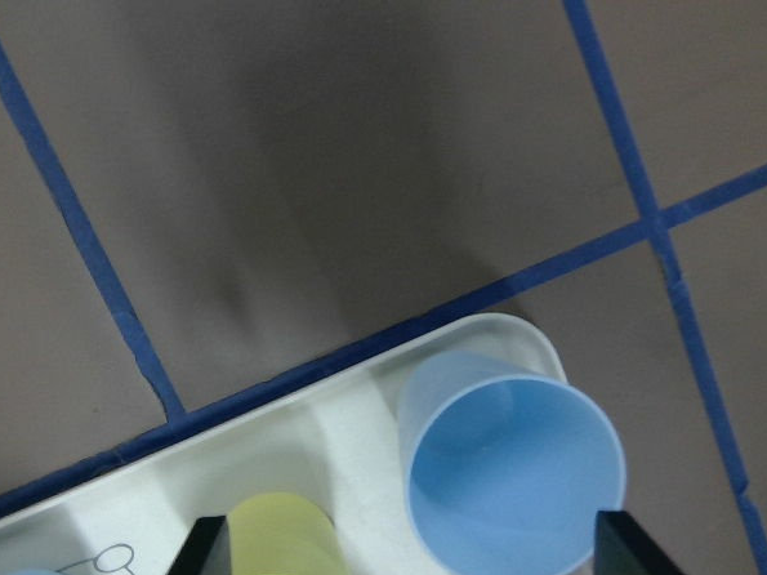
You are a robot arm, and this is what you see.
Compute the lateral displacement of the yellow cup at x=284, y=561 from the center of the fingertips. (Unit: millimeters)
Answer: Left 39 mm
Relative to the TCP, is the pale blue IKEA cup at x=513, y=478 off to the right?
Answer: Yes
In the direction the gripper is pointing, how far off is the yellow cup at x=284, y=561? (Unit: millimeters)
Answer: 41 mm
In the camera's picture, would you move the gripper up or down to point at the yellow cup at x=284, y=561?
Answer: Down
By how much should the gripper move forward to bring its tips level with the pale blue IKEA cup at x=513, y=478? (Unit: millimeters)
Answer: 86 mm
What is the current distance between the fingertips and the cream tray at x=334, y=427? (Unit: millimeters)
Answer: 109 mm
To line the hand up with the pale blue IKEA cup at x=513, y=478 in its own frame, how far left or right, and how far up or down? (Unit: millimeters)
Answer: Right 51 mm, then down 21 mm
